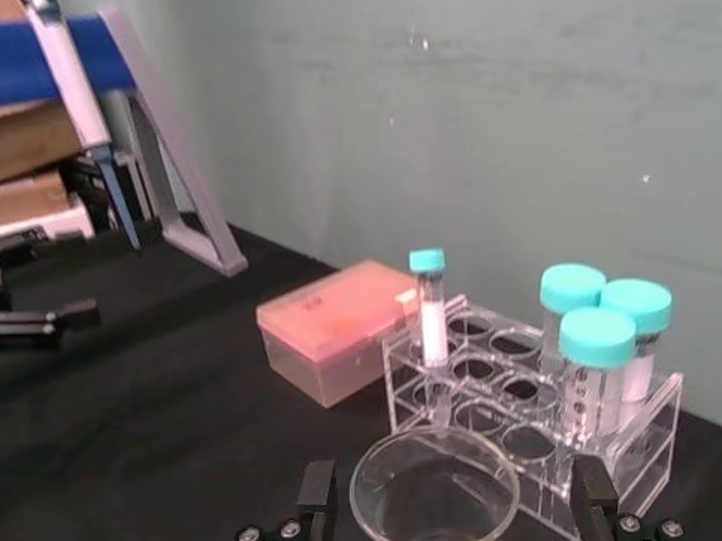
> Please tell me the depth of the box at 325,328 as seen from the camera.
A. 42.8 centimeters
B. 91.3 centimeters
A
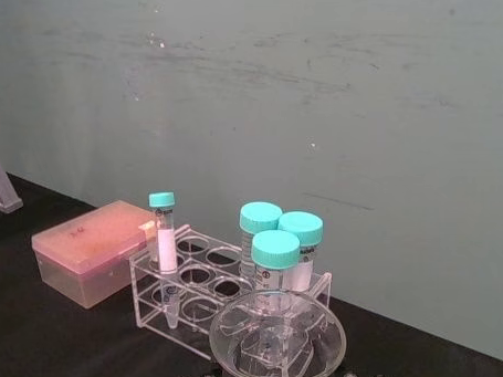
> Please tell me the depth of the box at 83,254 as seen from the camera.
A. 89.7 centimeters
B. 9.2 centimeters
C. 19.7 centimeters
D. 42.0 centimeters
D
